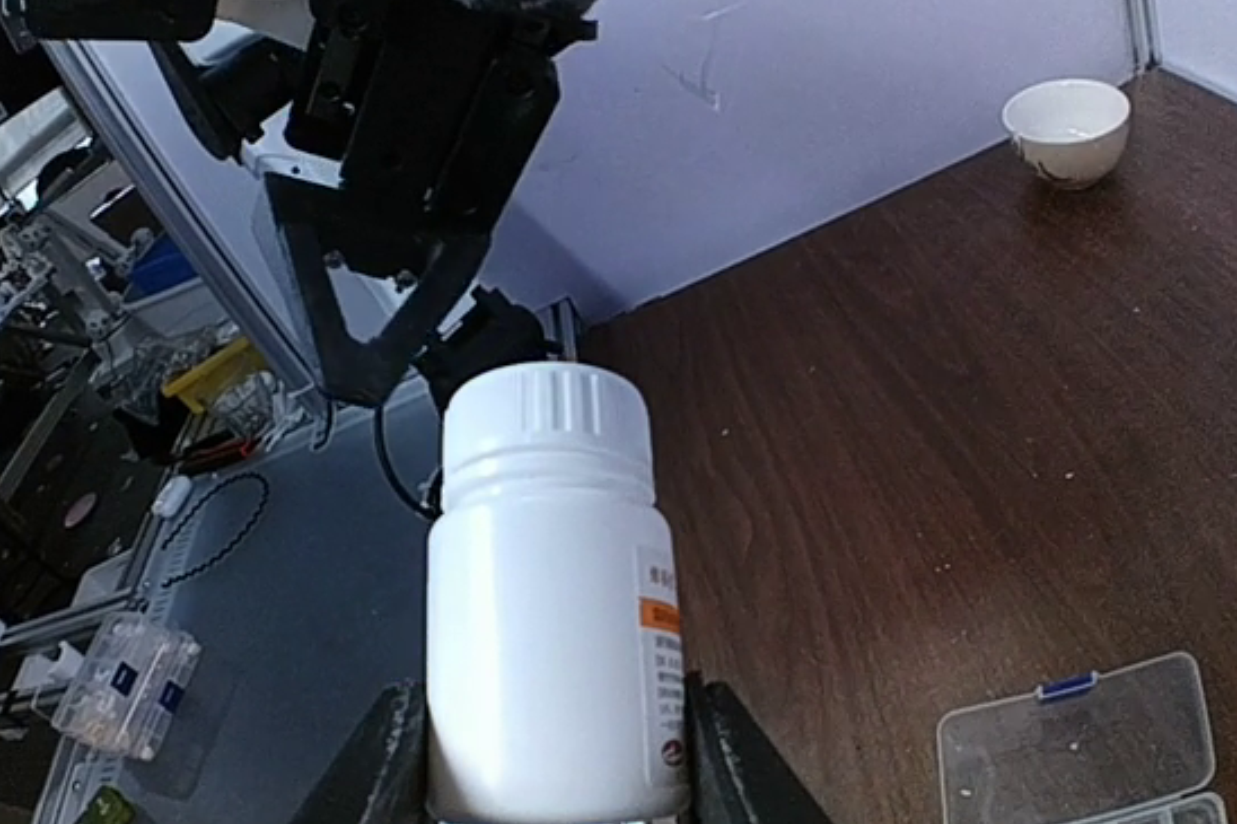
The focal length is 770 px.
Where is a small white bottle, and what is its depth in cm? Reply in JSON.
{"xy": [558, 676], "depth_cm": 7.7}
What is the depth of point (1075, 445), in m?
0.38
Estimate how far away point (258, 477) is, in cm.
78.6
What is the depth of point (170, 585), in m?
0.70
